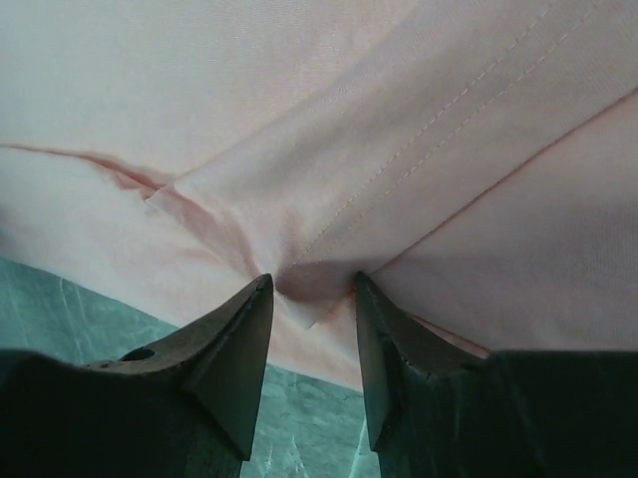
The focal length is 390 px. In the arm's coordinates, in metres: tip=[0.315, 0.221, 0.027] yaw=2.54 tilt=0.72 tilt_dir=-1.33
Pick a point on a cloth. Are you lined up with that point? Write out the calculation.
Cloth: pixel (437, 146)
Going straight down, the gripper lands at: (324, 276)
Offset right in the image ≈ 0.038 m
Offset up in the image ≈ 0.054 m
Image right, in the arm's axes = (cos(yaw), sin(yaw)) = (cos(2.54), sin(2.54)) = (-0.824, 0.566)
Image up, in the arm's axes = (-sin(yaw), cos(yaw)) = (-0.566, -0.824)
Move = offset right * image right + offset up * image up = 0.038 * (-0.824, 0.566) + 0.054 * (-0.566, -0.824) = (-0.062, -0.023) m
Target = tip + move = (0.315, 0.221) + (-0.062, -0.023) = (0.253, 0.198) m
Distance to move = sqrt((-0.062)^2 + (-0.023)^2) = 0.066 m
Lined up (within 0.02 m)? 0.066 >= 0.02, so no
